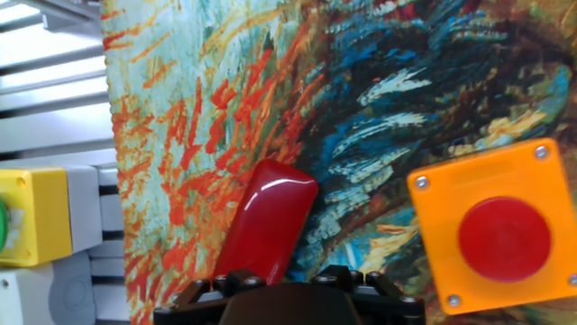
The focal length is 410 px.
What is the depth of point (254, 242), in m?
0.28
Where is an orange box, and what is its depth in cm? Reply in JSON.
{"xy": [491, 197], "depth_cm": 20.6}
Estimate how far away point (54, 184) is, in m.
0.31
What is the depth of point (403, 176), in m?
0.28
